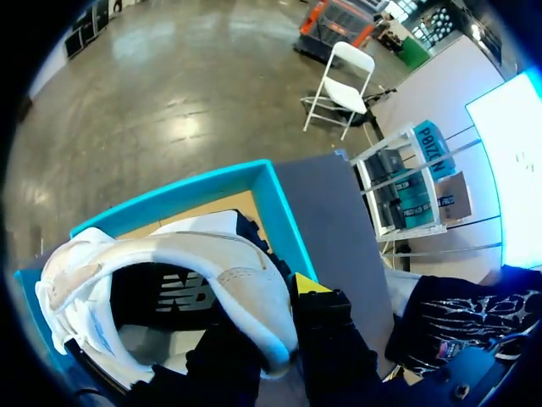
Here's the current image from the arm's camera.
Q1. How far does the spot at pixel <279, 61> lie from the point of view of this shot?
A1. 1.7 metres

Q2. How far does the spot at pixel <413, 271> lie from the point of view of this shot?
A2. 1.4 metres

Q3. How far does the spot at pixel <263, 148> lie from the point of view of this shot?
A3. 1.3 metres

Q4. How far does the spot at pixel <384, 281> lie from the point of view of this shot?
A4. 0.5 metres

